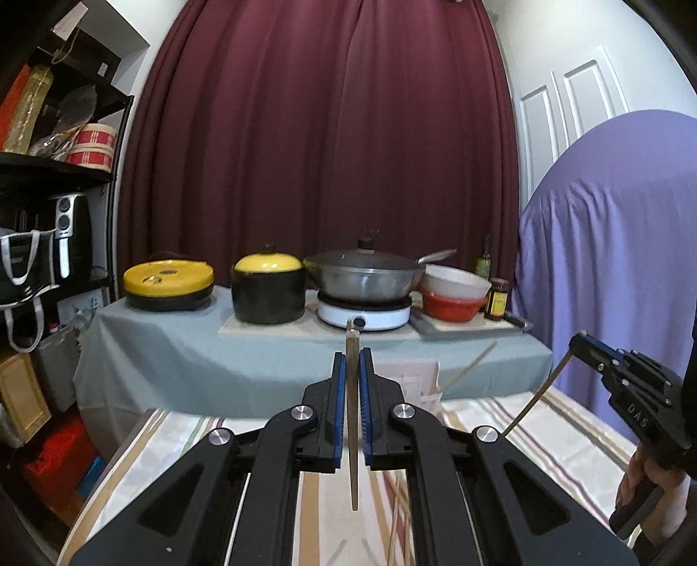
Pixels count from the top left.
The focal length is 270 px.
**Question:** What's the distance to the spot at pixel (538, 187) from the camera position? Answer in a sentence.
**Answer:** Seen from the camera, the spot at pixel (538, 187) lies at a depth of 844 mm.

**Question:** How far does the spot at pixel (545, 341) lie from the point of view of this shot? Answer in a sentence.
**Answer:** Measured from the camera, the spot at pixel (545, 341) is 739 mm away.

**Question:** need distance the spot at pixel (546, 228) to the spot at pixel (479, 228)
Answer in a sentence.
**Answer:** The estimated distance from the spot at pixel (479, 228) to the spot at pixel (546, 228) is 311 mm.

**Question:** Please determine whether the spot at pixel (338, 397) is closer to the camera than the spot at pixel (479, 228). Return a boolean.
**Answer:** true

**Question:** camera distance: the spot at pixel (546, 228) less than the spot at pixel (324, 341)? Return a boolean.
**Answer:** false

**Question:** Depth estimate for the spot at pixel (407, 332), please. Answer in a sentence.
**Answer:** The distance between the lens and the spot at pixel (407, 332) is 689 mm.

